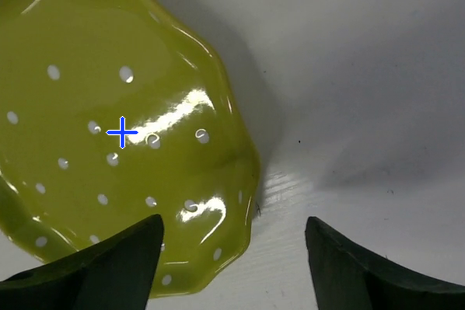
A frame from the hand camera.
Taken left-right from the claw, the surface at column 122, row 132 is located 6.1 centimetres to the left.
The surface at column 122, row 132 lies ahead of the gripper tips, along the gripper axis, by 4.5 centimetres.
